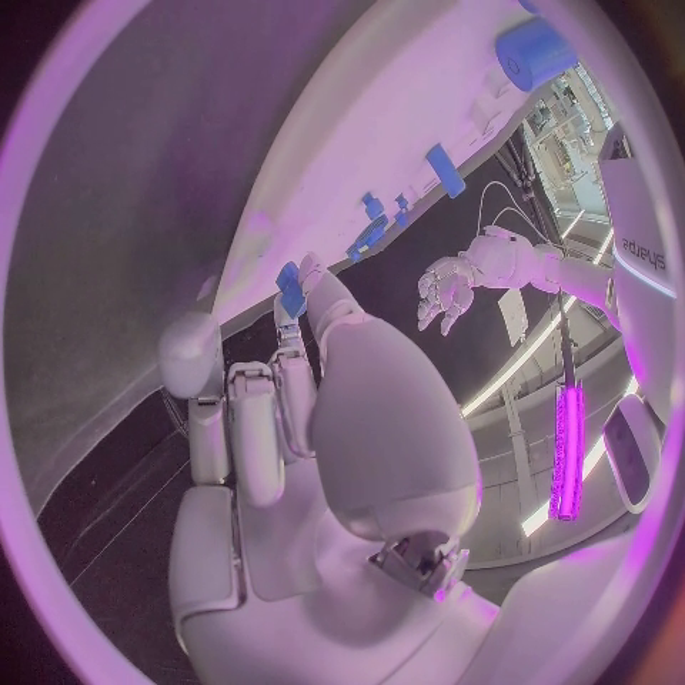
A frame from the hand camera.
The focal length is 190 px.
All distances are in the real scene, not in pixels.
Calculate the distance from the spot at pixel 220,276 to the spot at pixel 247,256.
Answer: That's roughly 2.2 centimeters.
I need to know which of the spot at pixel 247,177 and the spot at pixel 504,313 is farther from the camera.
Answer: The spot at pixel 504,313 lies farther out.
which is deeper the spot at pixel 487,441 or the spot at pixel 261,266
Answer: The spot at pixel 487,441, by depth.
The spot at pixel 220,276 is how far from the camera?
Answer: About 10.9 centimeters.
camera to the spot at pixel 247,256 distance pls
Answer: It's 10.7 centimeters away.
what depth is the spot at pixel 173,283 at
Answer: It's 7.9 centimeters away.
